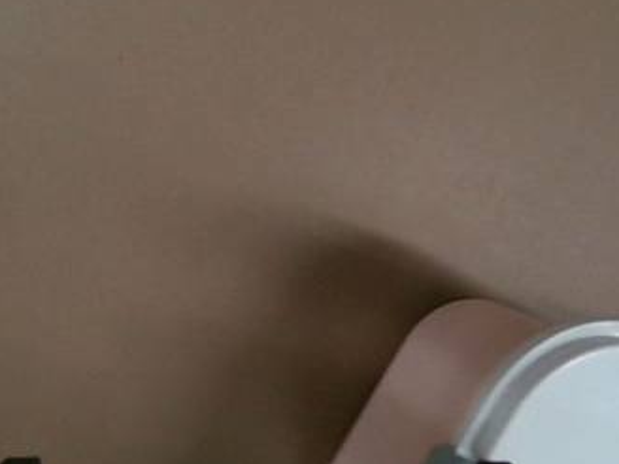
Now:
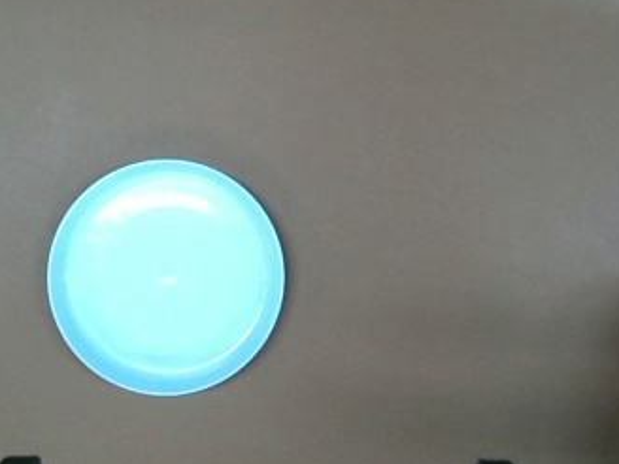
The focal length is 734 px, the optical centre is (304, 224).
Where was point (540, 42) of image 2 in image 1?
out of view
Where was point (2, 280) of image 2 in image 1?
out of view
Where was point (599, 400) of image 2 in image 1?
[214, 367]
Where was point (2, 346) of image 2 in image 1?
out of view
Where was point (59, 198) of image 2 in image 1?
out of view
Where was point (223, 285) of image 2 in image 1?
out of view
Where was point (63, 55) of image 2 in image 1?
out of view
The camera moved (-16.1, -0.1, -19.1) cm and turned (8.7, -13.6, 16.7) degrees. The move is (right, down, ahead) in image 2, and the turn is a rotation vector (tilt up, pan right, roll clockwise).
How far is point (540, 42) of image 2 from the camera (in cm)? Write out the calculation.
Same point in image 1: out of view, so can't triangulate
Depth ≈ 60.4 cm
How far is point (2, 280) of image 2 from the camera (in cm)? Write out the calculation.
Same point in image 1: out of view, so can't triangulate
Depth ≈ 58.8 cm
